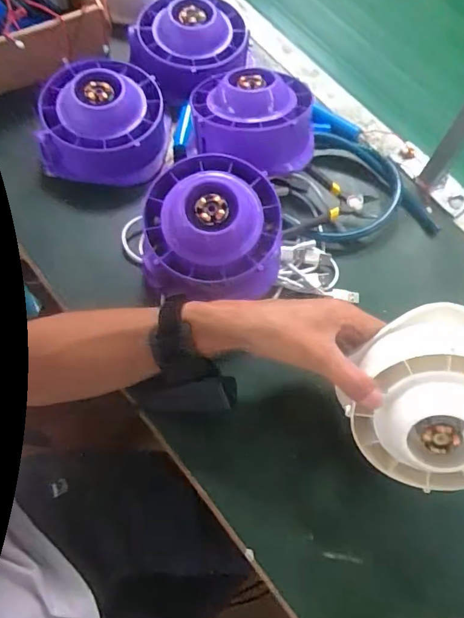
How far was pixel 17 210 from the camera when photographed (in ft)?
1.71

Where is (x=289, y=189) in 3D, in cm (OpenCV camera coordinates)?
(6.6, -13.7, 55.5)

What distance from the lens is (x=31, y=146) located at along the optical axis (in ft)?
1.77

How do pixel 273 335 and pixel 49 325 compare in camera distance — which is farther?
pixel 49 325

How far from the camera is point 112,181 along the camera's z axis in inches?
21.79

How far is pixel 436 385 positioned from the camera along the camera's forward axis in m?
0.35

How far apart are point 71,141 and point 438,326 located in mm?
402

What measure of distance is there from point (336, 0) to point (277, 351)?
626 mm

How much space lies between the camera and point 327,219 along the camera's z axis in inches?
20.53

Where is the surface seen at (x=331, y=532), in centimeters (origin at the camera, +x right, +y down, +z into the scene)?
(8.6, 19.4, 41.5)

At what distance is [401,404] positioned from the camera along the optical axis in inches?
14.10

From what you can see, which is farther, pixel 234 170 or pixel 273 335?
pixel 234 170

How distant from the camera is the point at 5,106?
573mm

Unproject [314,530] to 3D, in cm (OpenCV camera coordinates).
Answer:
(7.2, 19.2, 41.7)

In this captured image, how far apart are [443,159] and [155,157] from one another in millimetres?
321

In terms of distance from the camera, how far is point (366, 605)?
397 millimetres

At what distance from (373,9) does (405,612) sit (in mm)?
770

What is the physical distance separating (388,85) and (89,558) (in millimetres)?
715

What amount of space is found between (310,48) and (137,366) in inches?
20.79

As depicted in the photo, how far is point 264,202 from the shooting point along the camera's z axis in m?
0.46

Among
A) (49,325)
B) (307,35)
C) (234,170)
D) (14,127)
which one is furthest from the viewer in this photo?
(307,35)

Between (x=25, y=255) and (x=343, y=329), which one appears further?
(x=25, y=255)

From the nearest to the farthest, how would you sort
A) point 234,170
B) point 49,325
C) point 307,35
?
1. point 49,325
2. point 234,170
3. point 307,35
